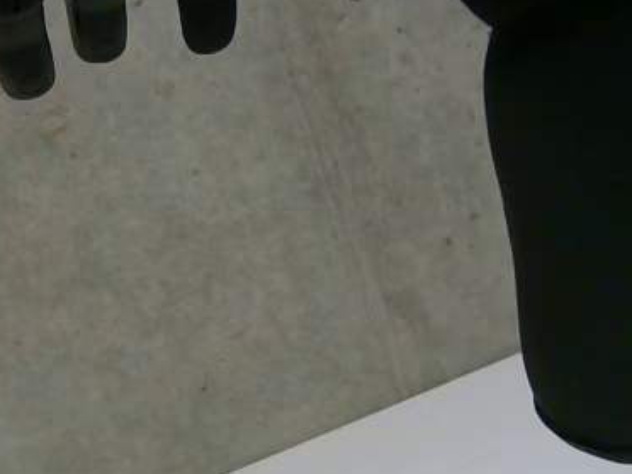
### what depth is the spot at (114, 328) at
Answer in cm. Use a full sentence.
From where the picture was taken, the spot at (114, 328) is about 66.8 cm away.

### what depth is the spot at (126, 308) at
Answer in cm. Use a full sentence.
From where the picture was taken, the spot at (126, 308) is about 67.0 cm away.

### what depth is the spot at (257, 67) at
Answer in cm. Use a full sentence.
From where the picture was taken, the spot at (257, 67) is about 68.9 cm away.

